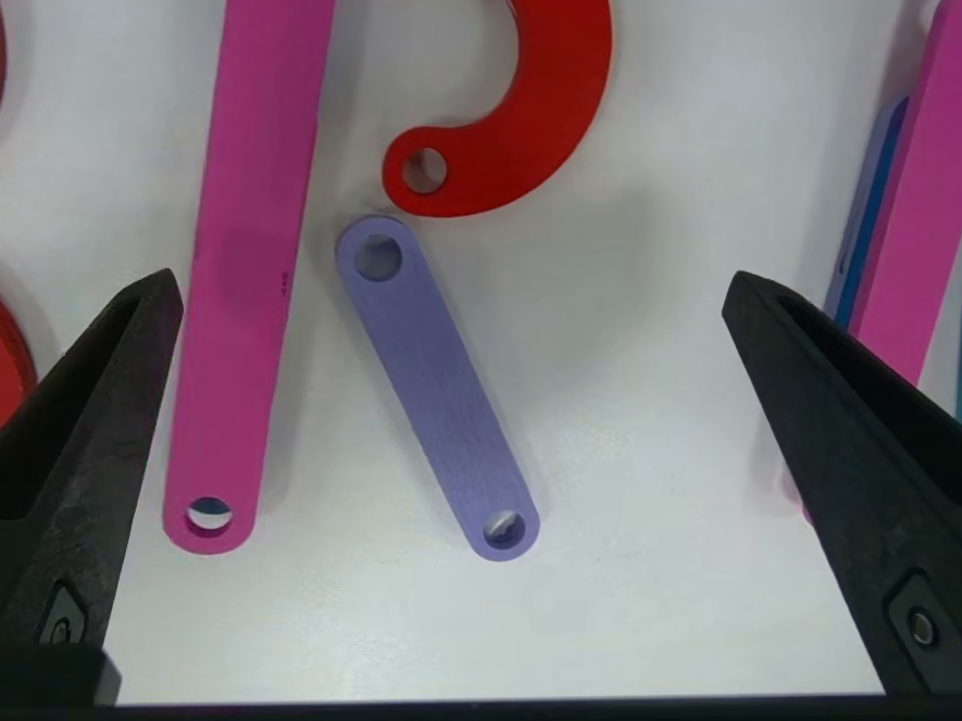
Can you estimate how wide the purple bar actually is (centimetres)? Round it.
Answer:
2 centimetres
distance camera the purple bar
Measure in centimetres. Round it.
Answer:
15 centimetres
